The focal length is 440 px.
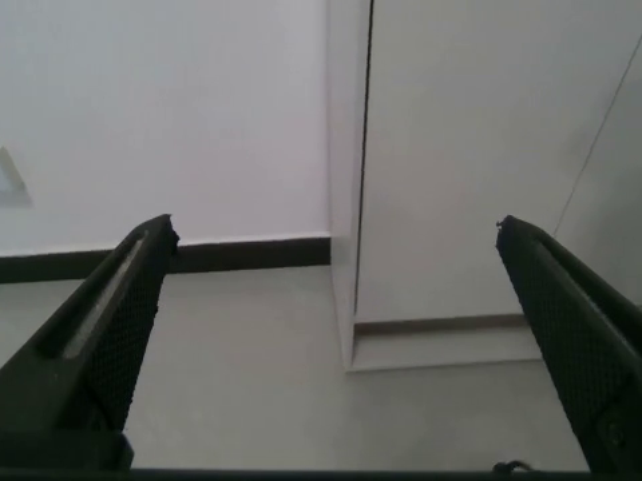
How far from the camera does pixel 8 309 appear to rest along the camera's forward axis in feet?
2.235

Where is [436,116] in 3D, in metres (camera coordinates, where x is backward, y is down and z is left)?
(-0.363, -0.102, -0.095)

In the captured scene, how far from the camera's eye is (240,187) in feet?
2.139

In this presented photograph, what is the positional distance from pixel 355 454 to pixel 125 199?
48.2cm

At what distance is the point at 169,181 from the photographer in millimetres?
633

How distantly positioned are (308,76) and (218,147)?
15.8 cm

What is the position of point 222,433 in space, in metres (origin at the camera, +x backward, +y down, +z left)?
(-0.546, 0.246, 0.126)

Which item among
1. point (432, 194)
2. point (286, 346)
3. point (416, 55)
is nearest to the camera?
point (416, 55)

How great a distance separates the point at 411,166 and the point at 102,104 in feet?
1.366

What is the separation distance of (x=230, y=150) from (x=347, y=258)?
25.0 centimetres

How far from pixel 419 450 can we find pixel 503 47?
450mm

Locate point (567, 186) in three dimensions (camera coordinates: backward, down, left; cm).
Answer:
(-42.6, -5.2, -23.7)

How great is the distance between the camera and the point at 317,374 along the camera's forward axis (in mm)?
603

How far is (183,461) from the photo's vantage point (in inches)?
20.39

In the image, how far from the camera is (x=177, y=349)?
0.630 m

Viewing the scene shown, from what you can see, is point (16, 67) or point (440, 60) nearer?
point (440, 60)

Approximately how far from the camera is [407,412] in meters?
0.567

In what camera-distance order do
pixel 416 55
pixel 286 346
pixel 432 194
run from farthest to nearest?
pixel 286 346 > pixel 432 194 > pixel 416 55

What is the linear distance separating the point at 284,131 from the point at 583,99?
0.359 metres

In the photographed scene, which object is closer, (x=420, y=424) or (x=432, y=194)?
(x=432, y=194)

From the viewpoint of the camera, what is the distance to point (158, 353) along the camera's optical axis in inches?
24.57

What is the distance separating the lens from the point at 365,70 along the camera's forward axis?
329mm
